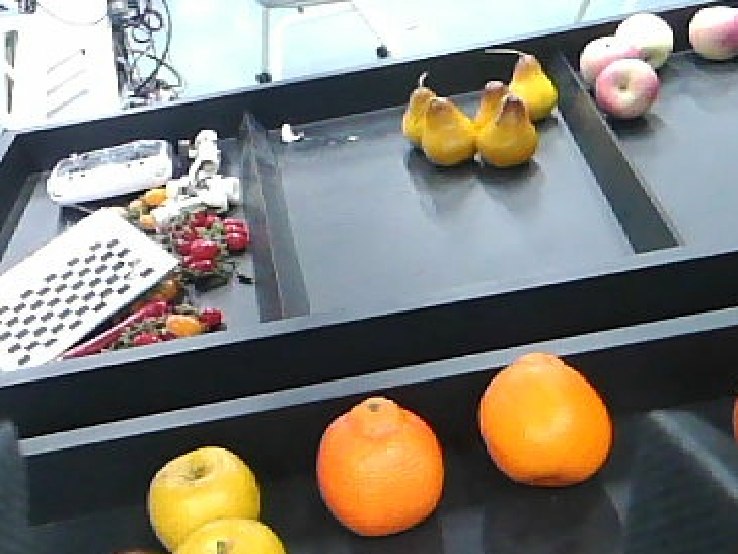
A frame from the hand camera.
Of pixel (x=248, y=177) and pixel (x=187, y=285), the camera is closer to pixel (x=187, y=285).
Pixel (x=412, y=404) appears at a camera distance of eighty centimetres.
Pixel (x=637, y=13) and pixel (x=132, y=453) differ in depth, and the closer of them is pixel (x=132, y=453).
The distance between the camera and pixel (x=455, y=76) comes out to one hundred forty-eight centimetres.
